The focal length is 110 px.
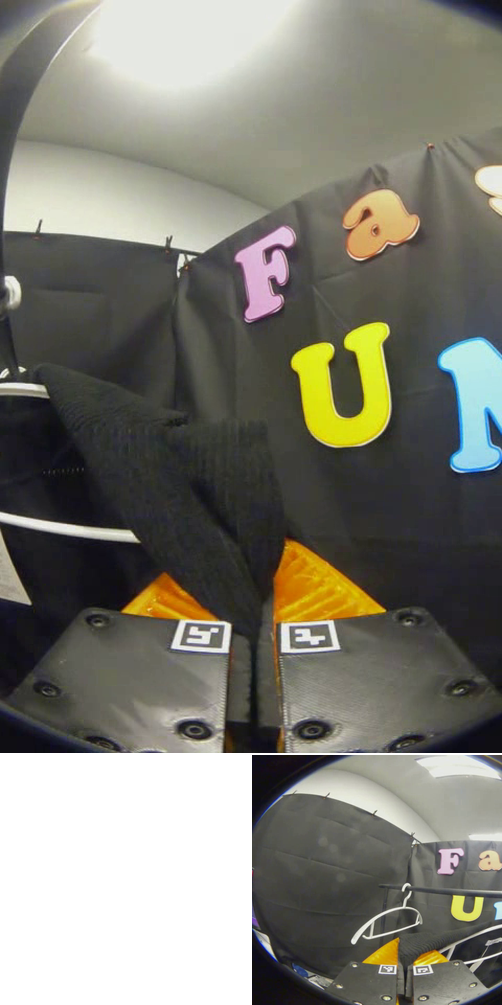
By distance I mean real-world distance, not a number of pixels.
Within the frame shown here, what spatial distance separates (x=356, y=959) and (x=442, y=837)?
325.0 cm

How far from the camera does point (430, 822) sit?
199.2cm

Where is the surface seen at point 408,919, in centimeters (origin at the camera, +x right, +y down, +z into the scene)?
(28.6, 42.8, 97.1)

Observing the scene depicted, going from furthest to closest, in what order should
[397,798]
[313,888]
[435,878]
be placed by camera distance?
[397,798], [435,878], [313,888]

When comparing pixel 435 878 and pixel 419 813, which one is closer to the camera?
pixel 435 878

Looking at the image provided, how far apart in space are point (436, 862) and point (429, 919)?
65.7cm

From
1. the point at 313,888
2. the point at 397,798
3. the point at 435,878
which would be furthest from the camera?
the point at 397,798

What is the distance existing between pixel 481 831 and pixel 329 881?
117.82 inches

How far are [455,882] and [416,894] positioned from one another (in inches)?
16.09

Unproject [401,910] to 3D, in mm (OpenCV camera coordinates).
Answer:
(238, 350, 1047)

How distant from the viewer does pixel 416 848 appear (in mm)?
1202

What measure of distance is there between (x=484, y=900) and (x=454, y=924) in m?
0.353

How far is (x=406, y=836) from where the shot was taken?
4.036 feet

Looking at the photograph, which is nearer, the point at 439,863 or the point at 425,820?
the point at 439,863

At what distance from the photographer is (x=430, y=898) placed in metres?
0.916

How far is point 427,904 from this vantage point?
0.913 m

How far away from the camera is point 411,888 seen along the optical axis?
342 mm

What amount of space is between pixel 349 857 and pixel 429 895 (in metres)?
0.804

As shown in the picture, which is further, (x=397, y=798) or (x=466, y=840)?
(x=397, y=798)

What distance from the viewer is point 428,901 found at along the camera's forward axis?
3.006ft

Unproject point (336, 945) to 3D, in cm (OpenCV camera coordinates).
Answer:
(-39.5, 62.5, 76.7)

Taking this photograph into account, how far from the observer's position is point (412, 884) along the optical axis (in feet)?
3.525

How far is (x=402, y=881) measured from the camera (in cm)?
113.8
